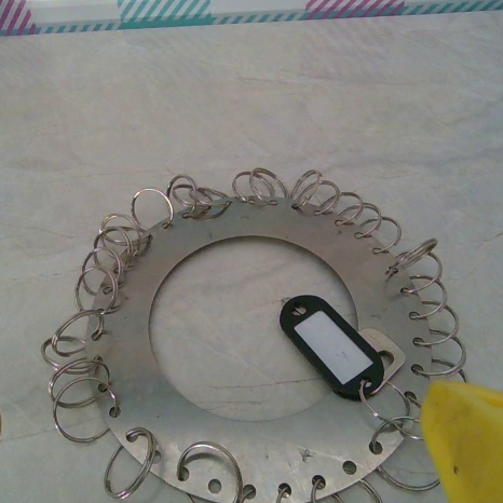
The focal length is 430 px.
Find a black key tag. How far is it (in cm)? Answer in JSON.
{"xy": [328, 341], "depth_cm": 16.7}
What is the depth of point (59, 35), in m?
0.38
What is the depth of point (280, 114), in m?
0.28
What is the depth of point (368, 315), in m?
0.18
